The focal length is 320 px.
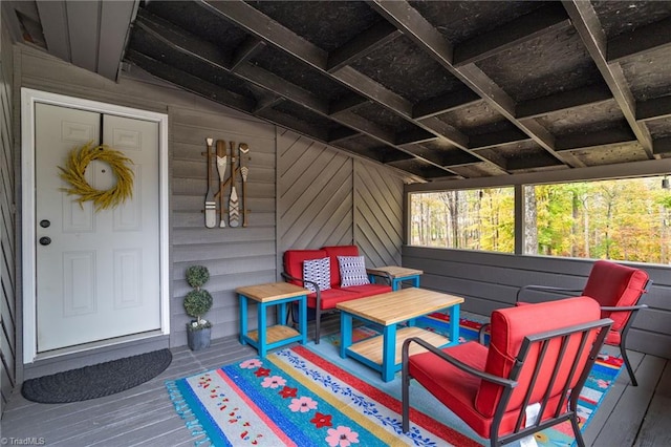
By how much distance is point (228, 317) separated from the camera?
3598 millimetres

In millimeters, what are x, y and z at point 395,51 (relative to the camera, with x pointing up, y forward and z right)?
(1207, 2273, 425)

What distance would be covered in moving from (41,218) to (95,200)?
0.40 m

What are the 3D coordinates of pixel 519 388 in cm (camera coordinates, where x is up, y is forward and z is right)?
(-76, 148, 84)

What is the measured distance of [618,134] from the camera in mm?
2977

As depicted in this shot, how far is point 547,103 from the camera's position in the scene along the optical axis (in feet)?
8.49

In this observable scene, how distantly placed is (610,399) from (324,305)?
2458mm

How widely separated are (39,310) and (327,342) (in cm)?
257

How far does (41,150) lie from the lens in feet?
8.80

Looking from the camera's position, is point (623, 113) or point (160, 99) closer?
point (623, 113)

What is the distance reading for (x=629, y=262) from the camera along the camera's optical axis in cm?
340

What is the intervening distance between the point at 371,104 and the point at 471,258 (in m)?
2.78

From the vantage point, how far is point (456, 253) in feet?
15.7

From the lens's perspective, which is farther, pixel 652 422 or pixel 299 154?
pixel 299 154

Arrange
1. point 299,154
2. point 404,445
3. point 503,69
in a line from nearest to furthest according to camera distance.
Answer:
point 404,445 → point 503,69 → point 299,154

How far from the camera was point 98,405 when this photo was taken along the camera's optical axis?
2293mm

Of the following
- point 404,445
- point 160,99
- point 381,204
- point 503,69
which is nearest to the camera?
point 404,445

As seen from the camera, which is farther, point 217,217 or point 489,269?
point 489,269

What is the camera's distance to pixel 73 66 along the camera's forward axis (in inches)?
109

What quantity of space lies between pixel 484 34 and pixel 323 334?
318 centimetres

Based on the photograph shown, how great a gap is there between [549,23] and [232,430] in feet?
9.71

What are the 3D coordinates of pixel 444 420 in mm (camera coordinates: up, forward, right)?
(-1320, 2168, 729)

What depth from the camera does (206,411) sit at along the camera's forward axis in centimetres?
222
